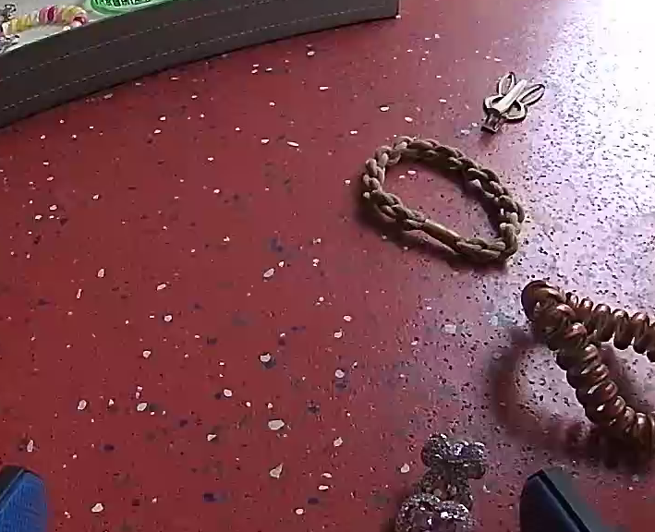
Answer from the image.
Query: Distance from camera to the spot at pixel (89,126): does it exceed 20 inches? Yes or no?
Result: no
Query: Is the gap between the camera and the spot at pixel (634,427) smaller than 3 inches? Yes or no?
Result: no
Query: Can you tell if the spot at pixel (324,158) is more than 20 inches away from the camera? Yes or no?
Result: no
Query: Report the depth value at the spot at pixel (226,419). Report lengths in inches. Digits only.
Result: 5.5
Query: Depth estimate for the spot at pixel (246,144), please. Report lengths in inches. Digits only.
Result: 8.4
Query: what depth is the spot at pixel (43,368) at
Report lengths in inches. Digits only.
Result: 5.8
